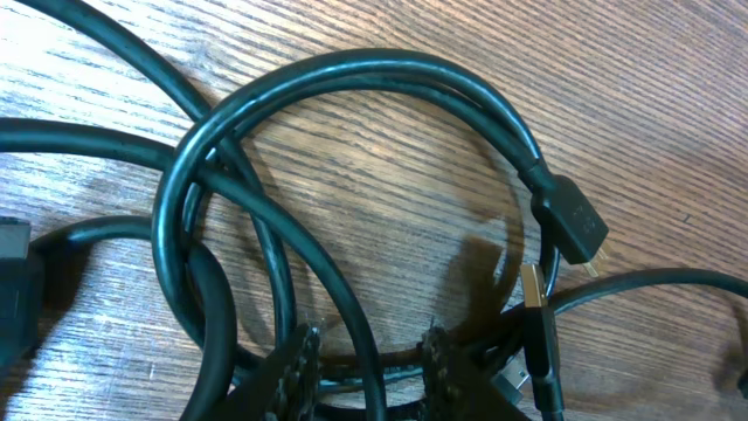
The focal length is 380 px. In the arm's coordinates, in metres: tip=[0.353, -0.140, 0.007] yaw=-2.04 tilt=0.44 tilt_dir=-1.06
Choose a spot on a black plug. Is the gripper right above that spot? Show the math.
Black plug: at (21, 267)
Going straight down, the gripper lands at: (365, 336)
Offset right in the image ≈ -0.076 m
Offset up in the image ≈ 0.022 m
Image right, in the arm's axes = (cos(yaw), sin(yaw)) = (cos(-2.04), sin(-2.04)) = (-0.452, -0.892)
Image up, in the arm's axes = (-sin(yaw), cos(yaw)) = (0.892, -0.452)
Move = offset right × image right + offset up × image up = -0.076 × (-0.452, -0.892) + 0.022 × (0.892, -0.452) = (0.054, 0.058) m
Goal = tip + move = (0.353, -0.140) + (0.054, 0.058) = (0.407, -0.082) m
Distance to move = √(0.054² + 0.058²) = 0.079 m
Lined up (within 0.02 m)? 0.079 ≥ 0.02, so no
